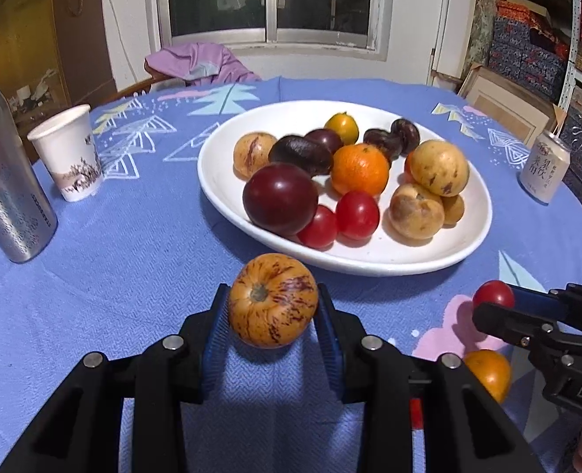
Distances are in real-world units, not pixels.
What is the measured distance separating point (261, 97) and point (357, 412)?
1.364 ft

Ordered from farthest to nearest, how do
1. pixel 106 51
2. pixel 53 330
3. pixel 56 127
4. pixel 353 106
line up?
1. pixel 106 51
2. pixel 353 106
3. pixel 56 127
4. pixel 53 330

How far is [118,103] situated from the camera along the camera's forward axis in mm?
409

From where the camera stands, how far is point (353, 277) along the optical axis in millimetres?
174

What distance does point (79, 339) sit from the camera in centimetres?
12.4

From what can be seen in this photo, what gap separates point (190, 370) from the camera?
2.73 inches

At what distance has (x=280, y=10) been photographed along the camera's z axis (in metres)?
0.998

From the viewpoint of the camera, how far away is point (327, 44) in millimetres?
1138

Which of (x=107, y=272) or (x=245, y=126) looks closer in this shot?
(x=107, y=272)

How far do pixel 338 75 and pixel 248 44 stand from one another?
18.99 inches

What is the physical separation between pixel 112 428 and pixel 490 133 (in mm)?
613

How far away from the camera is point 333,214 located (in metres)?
0.166

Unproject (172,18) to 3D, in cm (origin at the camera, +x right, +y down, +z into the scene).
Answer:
(-58.7, -111.5, 94.8)

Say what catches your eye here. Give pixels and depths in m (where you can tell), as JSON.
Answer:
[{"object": "drink can", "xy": [545, 173]}, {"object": "striped orange-tan fruit", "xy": [272, 301], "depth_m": 0.100}, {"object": "paper cup", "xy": [71, 155], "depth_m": 0.183}, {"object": "white oval plate", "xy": [223, 195]}, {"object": "blue patterned cloth", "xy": [122, 270], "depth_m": 0.165}, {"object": "orange", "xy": [489, 373]}]

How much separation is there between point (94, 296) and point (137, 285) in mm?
35

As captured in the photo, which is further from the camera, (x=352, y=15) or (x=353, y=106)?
(x=352, y=15)

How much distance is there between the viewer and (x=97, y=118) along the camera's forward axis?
0.356m

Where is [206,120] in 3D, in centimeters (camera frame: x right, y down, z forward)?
(-11.3, -15.7, 33.1)
